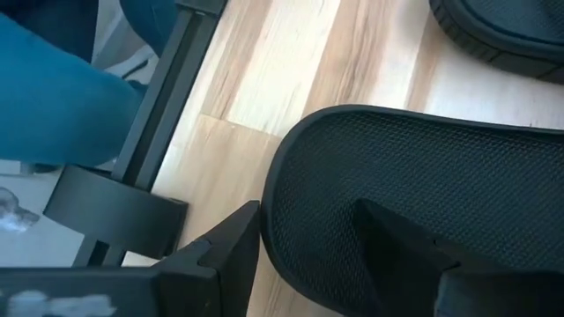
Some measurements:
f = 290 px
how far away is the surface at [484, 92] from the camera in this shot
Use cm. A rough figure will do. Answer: It's about 13 centimetres away.
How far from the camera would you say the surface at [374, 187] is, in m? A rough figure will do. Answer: I'd say 0.11 metres.
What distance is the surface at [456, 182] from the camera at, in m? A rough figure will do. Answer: The camera is 0.11 metres from the surface at [456, 182].
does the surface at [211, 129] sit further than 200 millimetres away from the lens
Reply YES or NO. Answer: NO
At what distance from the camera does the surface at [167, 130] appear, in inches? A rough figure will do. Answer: That's 5 inches.
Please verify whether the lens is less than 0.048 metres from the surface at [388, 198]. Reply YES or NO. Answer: NO
